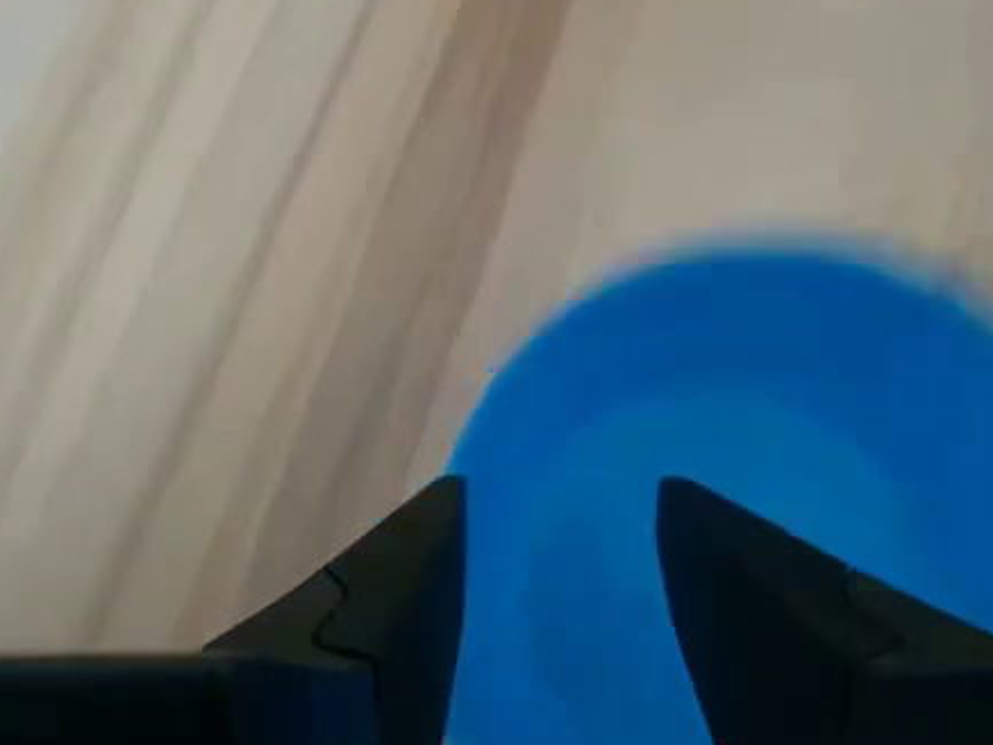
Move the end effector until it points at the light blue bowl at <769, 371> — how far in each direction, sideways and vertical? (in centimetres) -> The move is 4.8 centimeters to the right and 0.4 centimeters up.
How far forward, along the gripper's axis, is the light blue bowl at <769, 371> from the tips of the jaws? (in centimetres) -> About 5.5 centimeters.
